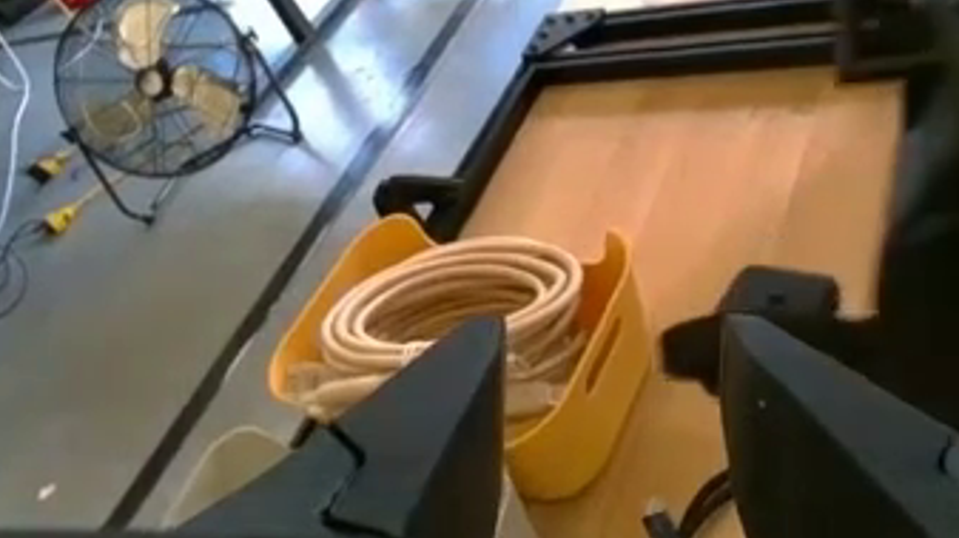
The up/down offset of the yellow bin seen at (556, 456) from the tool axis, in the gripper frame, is 9 inches down.
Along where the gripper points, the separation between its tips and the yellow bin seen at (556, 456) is 11 inches.
